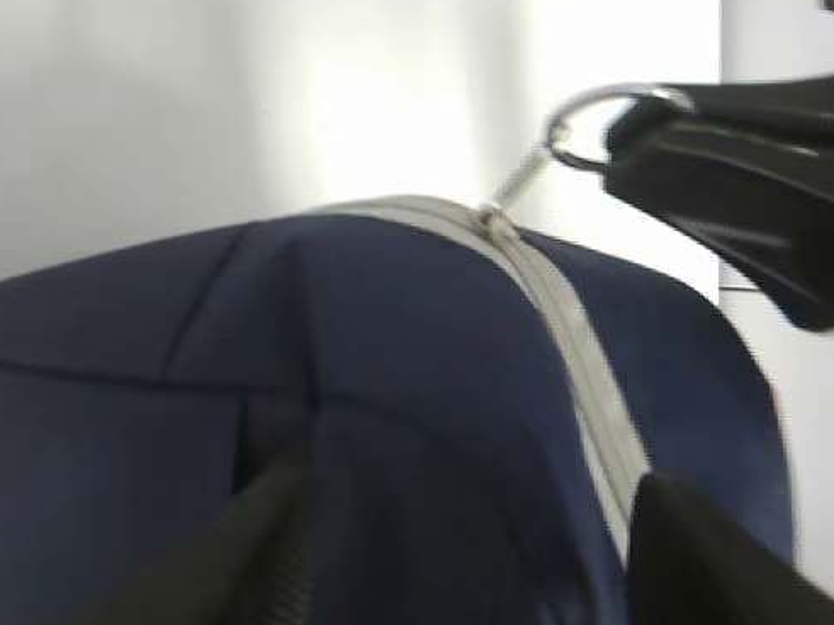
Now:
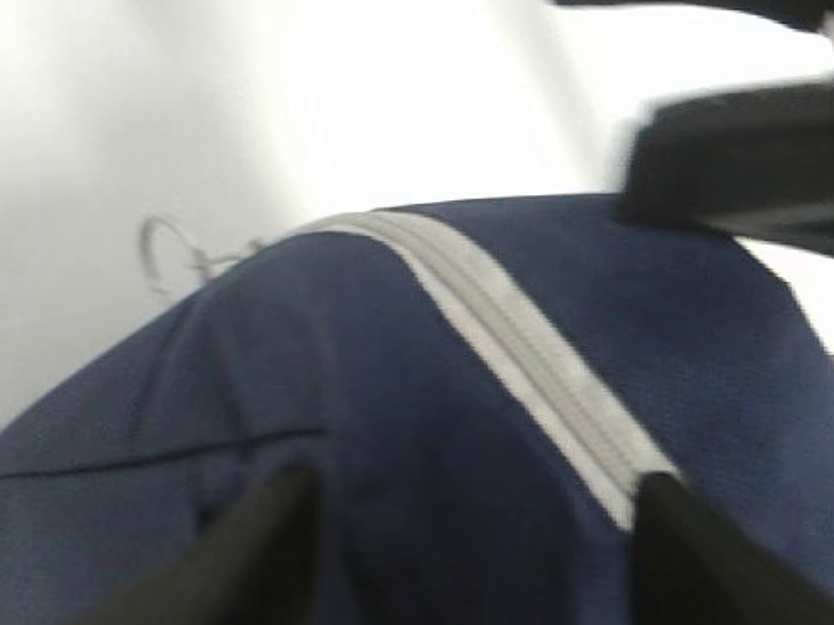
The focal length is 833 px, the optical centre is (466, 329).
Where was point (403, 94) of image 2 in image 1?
[361, 47]
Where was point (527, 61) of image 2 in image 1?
[474, 61]
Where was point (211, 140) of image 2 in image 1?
[172, 18]
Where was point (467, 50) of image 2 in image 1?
[428, 29]
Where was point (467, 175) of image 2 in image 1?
[396, 147]
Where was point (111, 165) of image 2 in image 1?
[65, 5]
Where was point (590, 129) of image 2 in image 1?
[508, 145]
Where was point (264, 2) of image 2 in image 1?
out of view
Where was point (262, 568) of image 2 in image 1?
on the gripper
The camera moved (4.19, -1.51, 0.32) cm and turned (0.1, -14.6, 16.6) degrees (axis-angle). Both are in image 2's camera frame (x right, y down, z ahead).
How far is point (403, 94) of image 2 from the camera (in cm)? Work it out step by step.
Same point in image 1: (361, 47)
Lens distortion: small
Corrected for the turn = (361, 47) rotated by (-0.1, 14.6, -16.6) degrees = (496, 63)
Parallax in x = 496 - 403 = 93 px
Pixels from centre = 496 - 466 = 30 px
Depth = (focal length × move right - pixels from centre × move ahead) / parallax = (833 × 4.19 - 30 × 0.32) / 93 = (3490.27 - 9.6) / 93 = 3480.67 / 93 = 37.4 cm
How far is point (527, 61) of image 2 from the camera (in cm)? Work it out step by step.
Same point in image 1: (474, 61)
Lens distortion: small
Corrected for the turn = (474, 61) rotated by (-0.1, 14.6, -16.6) degrees = (608, 34)
Parallax in x = 608 - 527 = 81 px
Pixels from centre = 608 - 466 = 142 px
Depth = (focal length × move right - pixels from centre × move ahead) / parallax = (833 × 4.19 - 142 × 0.32) / 81 = (3490.27 - 45.44) / 81 = 3444.83 / 81 = 42.5 cm
